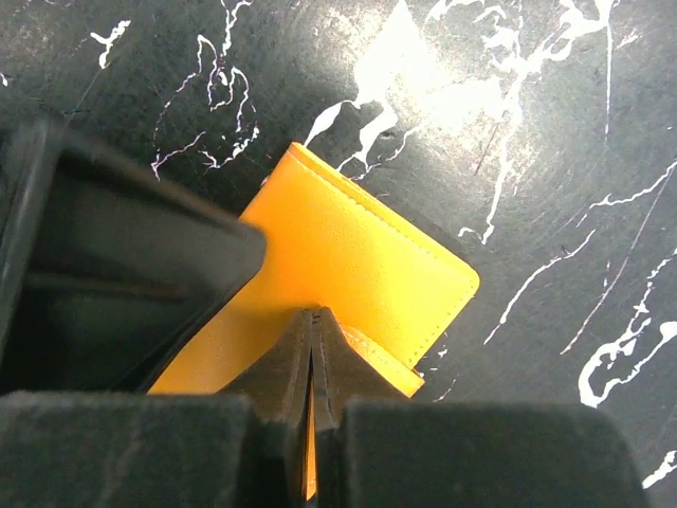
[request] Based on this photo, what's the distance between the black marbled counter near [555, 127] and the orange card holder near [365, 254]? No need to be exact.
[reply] 7 cm
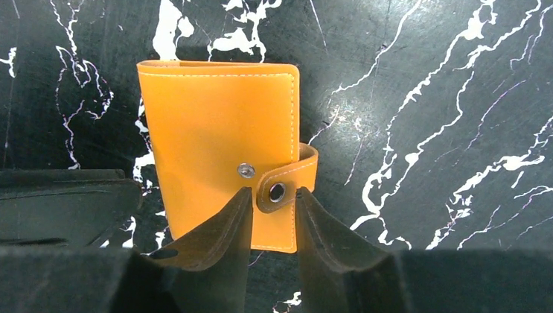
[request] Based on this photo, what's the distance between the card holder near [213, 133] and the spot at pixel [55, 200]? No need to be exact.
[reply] 7 cm
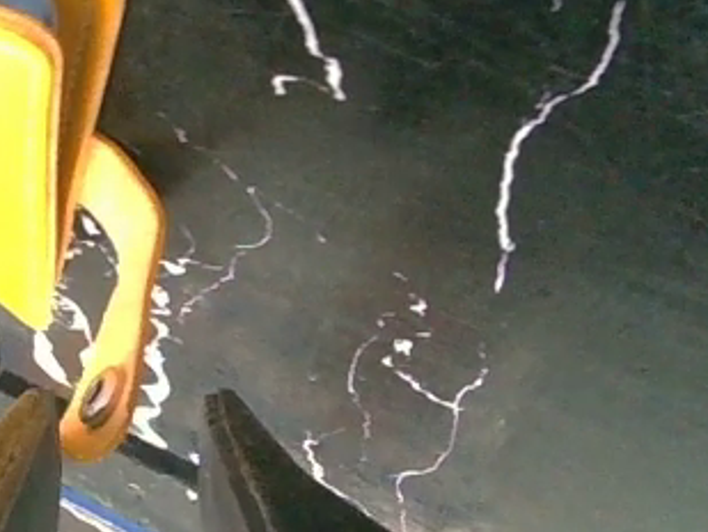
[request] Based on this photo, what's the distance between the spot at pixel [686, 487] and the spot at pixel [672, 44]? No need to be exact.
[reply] 9 cm
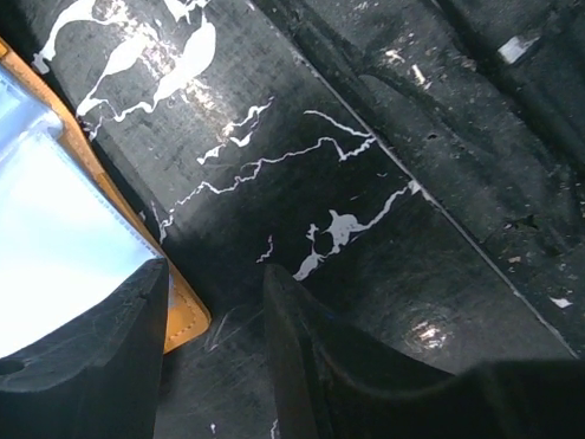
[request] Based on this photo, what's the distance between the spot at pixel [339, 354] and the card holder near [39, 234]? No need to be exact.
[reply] 11 cm
